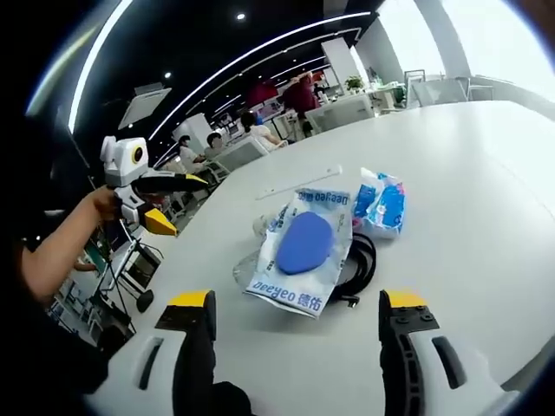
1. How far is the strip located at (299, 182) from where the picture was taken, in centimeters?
60.2 cm
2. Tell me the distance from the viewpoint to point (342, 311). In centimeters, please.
22.6 cm
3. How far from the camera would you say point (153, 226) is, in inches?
6.3 in
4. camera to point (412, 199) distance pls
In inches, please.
12.7 in
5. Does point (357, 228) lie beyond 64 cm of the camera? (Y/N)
N
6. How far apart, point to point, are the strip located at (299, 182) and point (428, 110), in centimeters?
86.8 cm
